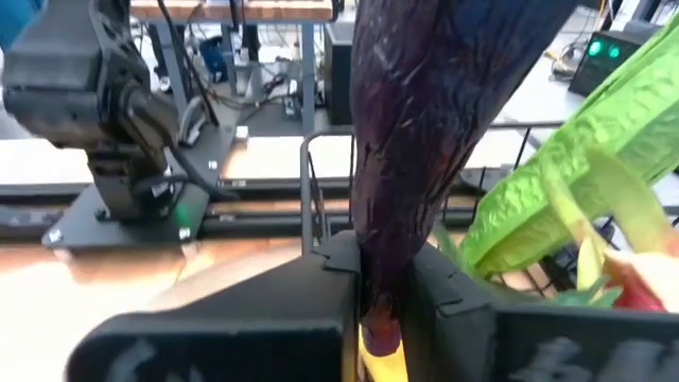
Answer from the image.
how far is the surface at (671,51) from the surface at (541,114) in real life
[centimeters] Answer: 288.2 centimeters
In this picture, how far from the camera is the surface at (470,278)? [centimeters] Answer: 7.1 centimeters
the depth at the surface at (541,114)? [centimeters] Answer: 263.1 centimeters
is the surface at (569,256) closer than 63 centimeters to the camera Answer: yes
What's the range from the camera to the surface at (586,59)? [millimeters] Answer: 2983 millimeters
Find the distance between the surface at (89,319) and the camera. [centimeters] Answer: 25.4 centimeters
